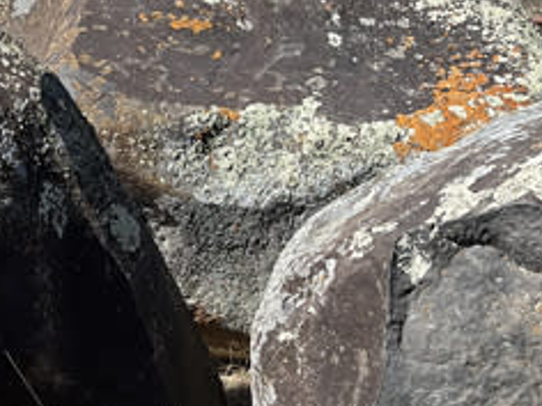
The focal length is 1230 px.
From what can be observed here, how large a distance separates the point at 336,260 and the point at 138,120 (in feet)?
6.28

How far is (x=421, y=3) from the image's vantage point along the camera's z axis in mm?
5420

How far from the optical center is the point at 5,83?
311 cm

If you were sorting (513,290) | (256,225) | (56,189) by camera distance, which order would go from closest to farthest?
(513,290)
(56,189)
(256,225)

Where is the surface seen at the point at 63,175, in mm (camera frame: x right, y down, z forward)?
(-531, -68, 3129)

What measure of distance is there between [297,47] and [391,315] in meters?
2.52

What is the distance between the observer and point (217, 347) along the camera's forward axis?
485cm

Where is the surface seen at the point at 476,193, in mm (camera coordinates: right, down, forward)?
(428, -24, 2726)

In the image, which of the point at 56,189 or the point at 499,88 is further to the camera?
the point at 499,88

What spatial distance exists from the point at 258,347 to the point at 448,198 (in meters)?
0.59

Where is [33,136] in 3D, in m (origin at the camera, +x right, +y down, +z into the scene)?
(-0.60, -0.17, 3.09)

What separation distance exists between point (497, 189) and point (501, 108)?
7.55ft

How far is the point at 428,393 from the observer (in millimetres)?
2664

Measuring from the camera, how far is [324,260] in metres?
2.89

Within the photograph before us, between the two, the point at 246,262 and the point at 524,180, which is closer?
the point at 524,180

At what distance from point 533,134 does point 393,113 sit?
186cm

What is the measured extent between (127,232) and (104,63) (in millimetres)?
1668

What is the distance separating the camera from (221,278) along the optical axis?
4587 mm

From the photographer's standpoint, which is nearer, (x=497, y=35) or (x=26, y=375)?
(x=26, y=375)

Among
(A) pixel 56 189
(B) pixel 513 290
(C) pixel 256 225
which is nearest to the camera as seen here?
(B) pixel 513 290

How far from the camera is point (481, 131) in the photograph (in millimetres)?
3311

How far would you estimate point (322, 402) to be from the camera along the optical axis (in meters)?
2.79

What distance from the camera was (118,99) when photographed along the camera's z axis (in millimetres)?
4668
